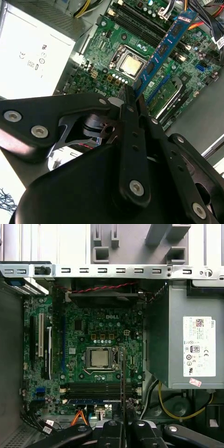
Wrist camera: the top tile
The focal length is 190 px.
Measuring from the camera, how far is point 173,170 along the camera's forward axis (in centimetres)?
8.2

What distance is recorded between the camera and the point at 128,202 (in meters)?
0.060

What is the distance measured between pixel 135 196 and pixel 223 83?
13.57 inches

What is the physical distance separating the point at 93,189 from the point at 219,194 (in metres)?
0.065

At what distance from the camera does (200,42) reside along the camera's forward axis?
33.0 cm

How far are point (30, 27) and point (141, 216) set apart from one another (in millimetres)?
213

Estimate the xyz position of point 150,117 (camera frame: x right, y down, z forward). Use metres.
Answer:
(0.028, 0.004, 0.134)

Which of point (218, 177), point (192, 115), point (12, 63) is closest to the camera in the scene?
point (218, 177)

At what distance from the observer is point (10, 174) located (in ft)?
0.232

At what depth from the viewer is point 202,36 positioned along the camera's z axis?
1.069 ft

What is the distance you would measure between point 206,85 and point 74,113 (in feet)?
1.117

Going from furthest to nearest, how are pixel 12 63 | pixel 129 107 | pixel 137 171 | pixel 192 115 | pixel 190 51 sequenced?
pixel 192 115 > pixel 190 51 > pixel 12 63 > pixel 129 107 > pixel 137 171

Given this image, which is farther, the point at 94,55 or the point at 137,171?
the point at 94,55

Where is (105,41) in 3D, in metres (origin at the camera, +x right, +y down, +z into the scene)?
(-0.012, -0.130, 0.341)

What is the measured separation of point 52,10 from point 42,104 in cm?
23.5

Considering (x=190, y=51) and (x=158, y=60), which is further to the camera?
(x=190, y=51)

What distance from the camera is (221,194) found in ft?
0.288

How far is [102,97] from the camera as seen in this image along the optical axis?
0.409 feet

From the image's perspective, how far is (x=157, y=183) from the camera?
82mm

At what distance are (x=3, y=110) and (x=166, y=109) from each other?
0.949 feet

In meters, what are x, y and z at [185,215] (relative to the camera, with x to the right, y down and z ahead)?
(0.025, 0.036, 0.063)

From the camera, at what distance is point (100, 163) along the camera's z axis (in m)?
0.078

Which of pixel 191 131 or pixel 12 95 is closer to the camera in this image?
pixel 12 95
